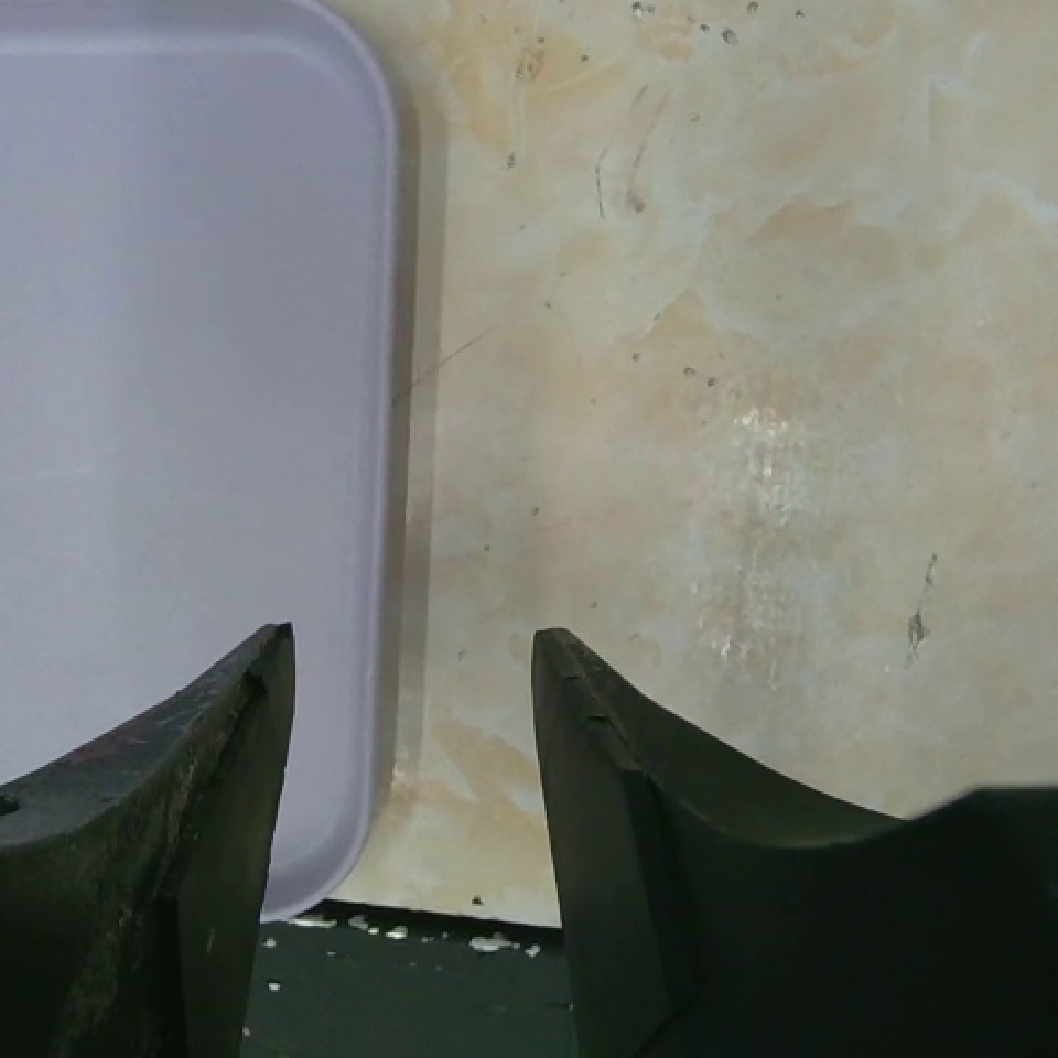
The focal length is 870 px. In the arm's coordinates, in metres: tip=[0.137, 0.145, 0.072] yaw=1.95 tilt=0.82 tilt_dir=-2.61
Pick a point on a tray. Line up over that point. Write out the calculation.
Tray: pixel (62, 252)
Where the gripper would land: (459, 602)
Error right in the picture ~ -0.099 m
Error up in the picture ~ 0.086 m
Picture right, in the arm's axes = (cos(yaw), sin(yaw)) = (cos(1.95), sin(1.95)) = (-0.370, 0.929)
Picture up, in the arm's axes = (-sin(yaw), cos(yaw)) = (-0.929, -0.370)
Move = error right * picture right + error up * picture up = -0.099 * (-0.370, 0.929) + 0.086 * (-0.929, -0.370) = (-0.043, -0.124) m
Goal = tip + move = (0.137, 0.145) + (-0.043, -0.124) = (0.094, 0.021) m
Length of the move = sqrt((-0.043)**2 + (-0.124)**2) = 0.131 m
Lined up before the move (within 0.02 m)? 0.131 >= 0.02, so no
